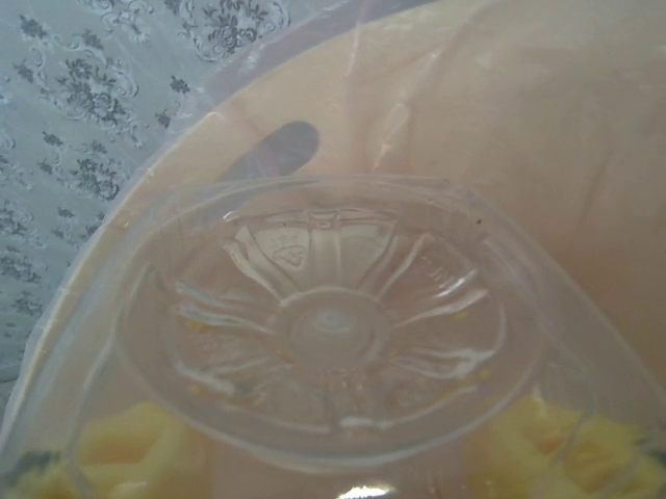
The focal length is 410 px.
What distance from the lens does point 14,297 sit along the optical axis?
0.47m

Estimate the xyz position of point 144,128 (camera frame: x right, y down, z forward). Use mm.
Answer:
(-144, -92, 306)

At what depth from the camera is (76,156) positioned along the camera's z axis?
32.2 cm

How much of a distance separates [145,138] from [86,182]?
0.08 m

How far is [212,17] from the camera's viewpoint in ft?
0.81

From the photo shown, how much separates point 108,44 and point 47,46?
0.04 metres

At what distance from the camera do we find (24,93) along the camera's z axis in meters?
0.28

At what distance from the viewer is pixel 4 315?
0.51 meters

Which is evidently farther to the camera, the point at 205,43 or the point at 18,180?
the point at 18,180

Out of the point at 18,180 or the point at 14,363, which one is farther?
the point at 14,363

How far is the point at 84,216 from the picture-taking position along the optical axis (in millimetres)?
377

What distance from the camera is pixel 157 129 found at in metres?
0.31

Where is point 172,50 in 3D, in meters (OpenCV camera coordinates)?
(-0.105, -0.130, 0.262)

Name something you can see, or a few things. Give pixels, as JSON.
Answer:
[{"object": "pink liner", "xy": [500, 125]}]

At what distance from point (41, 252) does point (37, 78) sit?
0.21 meters

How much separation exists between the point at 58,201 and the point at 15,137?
0.07 meters

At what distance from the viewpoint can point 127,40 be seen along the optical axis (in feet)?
0.84

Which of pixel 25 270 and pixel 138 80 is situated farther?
pixel 25 270
